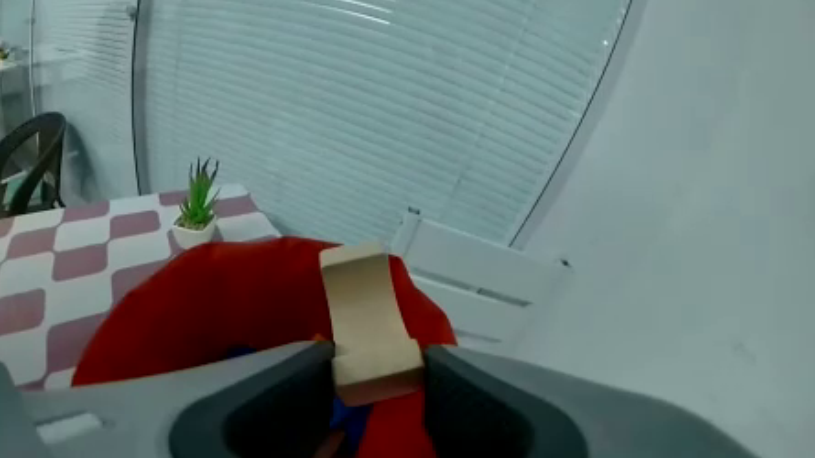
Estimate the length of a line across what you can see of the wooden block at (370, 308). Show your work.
True span ≈ 6.1 cm
Edges: (363, 245), (381, 398)
Apparent span = √((381 - 363)² + (398 - 245)²) = 154 px
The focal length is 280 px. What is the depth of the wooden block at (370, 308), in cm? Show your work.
Depth = focal length · true span / apparent span = 280 · 6.1 / 154 = 11.1 cm
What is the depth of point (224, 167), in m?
0.665
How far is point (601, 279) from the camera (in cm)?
51.6
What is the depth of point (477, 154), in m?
0.513
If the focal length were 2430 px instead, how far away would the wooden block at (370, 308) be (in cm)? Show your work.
Depth = focal length · true span / apparent span = 2430 · 6.1 / 154 = 96.3 cm
